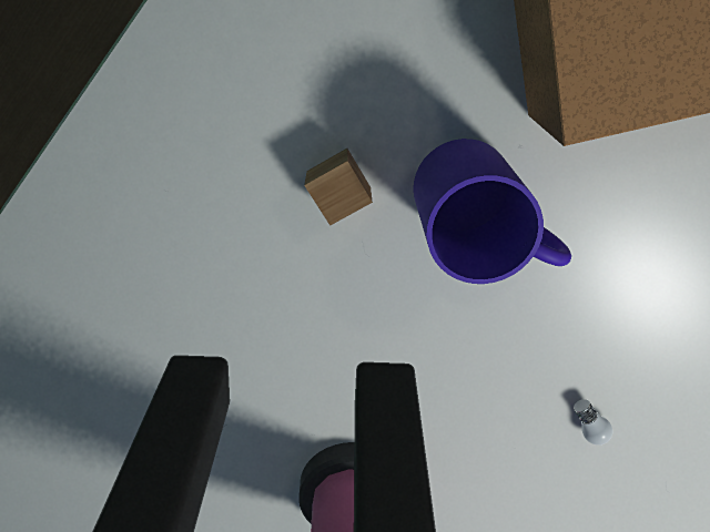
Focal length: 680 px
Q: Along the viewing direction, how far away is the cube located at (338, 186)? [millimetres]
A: Somewhere near 428 millimetres.
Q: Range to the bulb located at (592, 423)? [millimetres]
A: Estimated at 526 millimetres.
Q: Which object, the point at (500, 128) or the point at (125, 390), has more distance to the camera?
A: The point at (125, 390) is the farther one.
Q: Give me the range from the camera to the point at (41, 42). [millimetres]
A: The point at (41, 42) sits about 1164 millimetres away.
